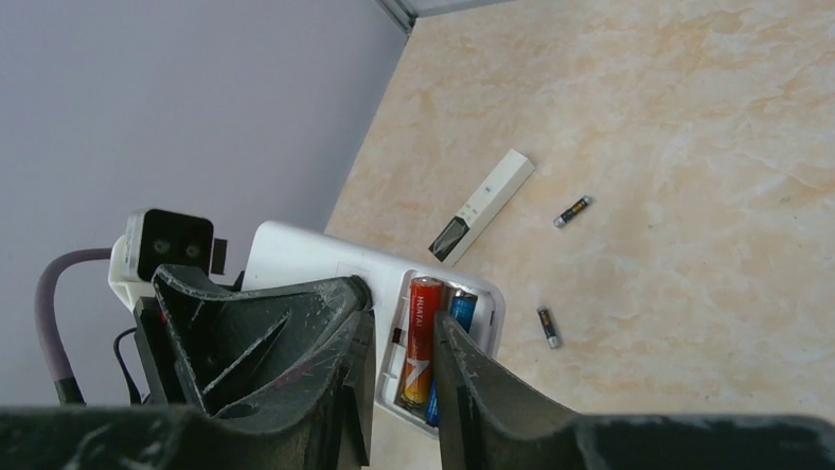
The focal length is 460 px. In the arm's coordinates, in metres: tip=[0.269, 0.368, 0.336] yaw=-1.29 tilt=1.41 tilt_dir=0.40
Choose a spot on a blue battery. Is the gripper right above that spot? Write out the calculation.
Blue battery: at (465, 299)
Going straight down, the gripper lands at: (408, 324)
Error right in the image ≈ 0.020 m
Error up in the image ≈ 0.005 m
Image right, in the arm's axes = (cos(yaw), sin(yaw)) = (cos(-1.29), sin(-1.29)) = (0.277, -0.961)
Image up, in the arm's axes = (-sin(yaw), cos(yaw)) = (0.961, 0.277)
Move = error right × image right + error up × image up = 0.020 × (0.277, -0.961) + 0.005 × (0.961, 0.277) = (0.010, -0.018) m
Target = tip + move = (0.269, 0.368) + (0.010, -0.018) = (0.279, 0.350) m
Length of the move = √(0.010² + (-0.018)²) = 0.021 m
Lined up (within 0.02 m)? 0.021 ≥ 0.02, so no
